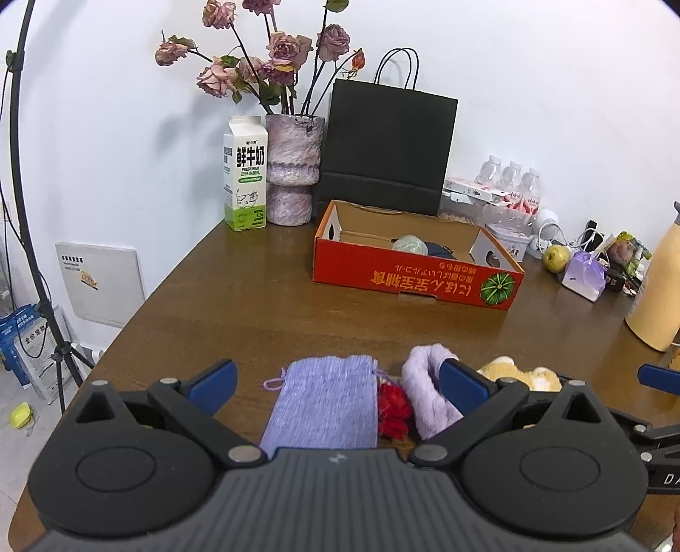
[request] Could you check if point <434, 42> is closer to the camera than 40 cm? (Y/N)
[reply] N
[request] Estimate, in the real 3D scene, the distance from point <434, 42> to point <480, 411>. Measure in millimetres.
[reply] About 780 mm.
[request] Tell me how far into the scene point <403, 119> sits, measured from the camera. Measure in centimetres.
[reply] Its depth is about 55.6 cm.
